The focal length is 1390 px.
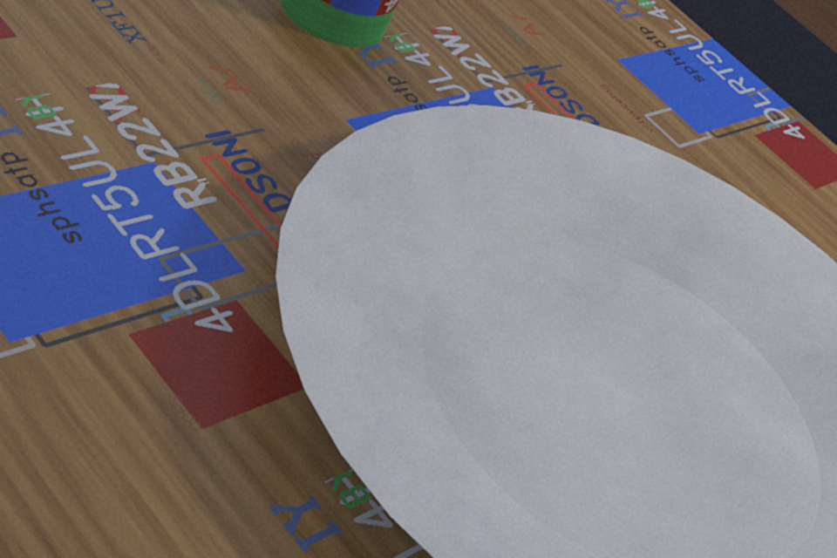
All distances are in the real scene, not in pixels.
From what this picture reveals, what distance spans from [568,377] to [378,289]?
67 mm

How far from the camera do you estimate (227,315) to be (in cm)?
40.7

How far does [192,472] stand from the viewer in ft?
1.183

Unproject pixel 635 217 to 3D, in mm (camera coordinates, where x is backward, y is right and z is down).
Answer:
(-508, 79, -22)

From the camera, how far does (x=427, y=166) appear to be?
1.550ft

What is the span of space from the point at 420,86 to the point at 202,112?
0.326 feet

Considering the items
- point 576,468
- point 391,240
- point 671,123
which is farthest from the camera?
point 671,123

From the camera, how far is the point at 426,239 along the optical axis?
17.93 inches

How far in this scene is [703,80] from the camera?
62.9cm

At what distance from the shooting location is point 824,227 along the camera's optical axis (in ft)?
1.888

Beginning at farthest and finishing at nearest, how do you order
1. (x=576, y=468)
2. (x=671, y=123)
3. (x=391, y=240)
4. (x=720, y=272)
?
(x=671, y=123), (x=720, y=272), (x=391, y=240), (x=576, y=468)

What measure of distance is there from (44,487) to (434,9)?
1.013 ft

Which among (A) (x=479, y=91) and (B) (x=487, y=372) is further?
(A) (x=479, y=91)

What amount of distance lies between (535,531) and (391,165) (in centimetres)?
13.9

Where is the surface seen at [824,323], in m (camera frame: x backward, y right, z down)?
(-0.498, 0.145, 0.016)

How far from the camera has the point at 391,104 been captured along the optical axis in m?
0.519

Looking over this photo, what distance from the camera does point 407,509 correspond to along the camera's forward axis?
0.353 metres

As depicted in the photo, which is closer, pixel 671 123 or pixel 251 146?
pixel 251 146

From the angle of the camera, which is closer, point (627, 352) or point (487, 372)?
point (487, 372)

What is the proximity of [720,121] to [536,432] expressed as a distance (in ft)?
0.800

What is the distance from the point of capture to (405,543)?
371 millimetres

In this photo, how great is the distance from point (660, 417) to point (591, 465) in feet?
0.129

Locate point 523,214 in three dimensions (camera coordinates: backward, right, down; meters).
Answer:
(-0.488, 0.037, -0.023)
